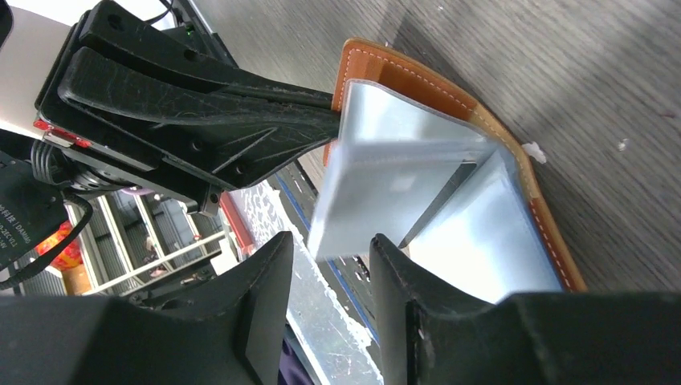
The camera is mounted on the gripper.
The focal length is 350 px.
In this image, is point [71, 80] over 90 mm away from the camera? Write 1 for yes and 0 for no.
1

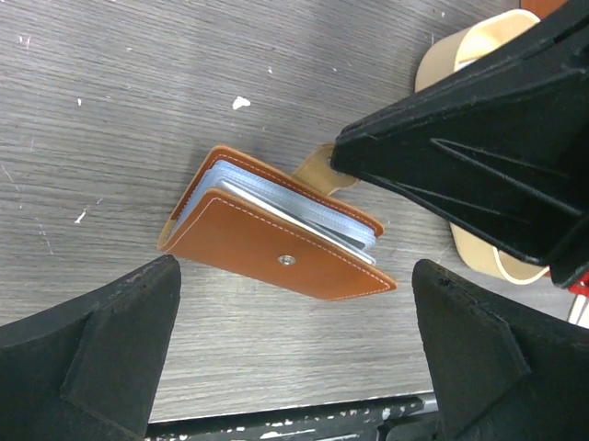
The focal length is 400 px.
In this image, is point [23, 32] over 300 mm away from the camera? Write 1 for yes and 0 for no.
0

